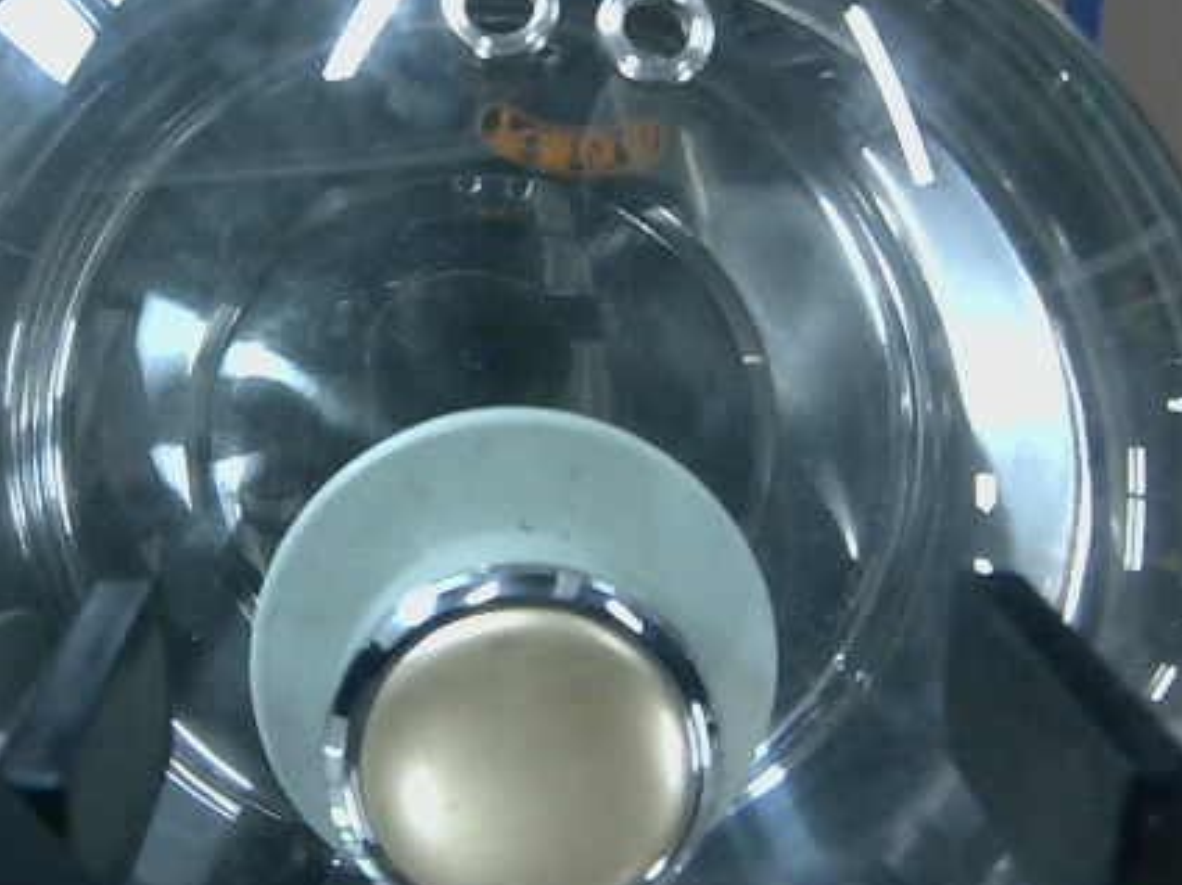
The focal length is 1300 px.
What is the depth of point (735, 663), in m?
0.159
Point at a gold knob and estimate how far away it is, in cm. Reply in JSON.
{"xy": [521, 752], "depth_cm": 14.1}
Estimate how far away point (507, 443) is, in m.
0.160
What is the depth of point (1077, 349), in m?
0.196
